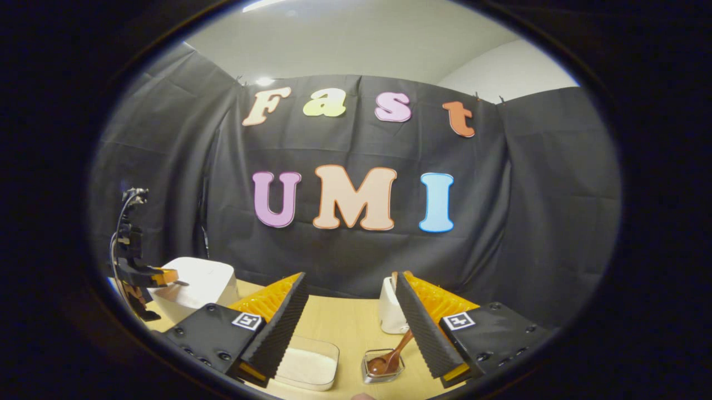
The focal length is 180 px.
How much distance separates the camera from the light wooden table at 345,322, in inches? 19.4 in
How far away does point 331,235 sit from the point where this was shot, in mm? 811 mm
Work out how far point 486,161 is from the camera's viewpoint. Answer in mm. 800 mm
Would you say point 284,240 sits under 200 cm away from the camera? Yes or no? yes
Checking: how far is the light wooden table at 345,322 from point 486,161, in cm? 111.1 cm
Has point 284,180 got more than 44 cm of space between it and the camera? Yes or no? yes
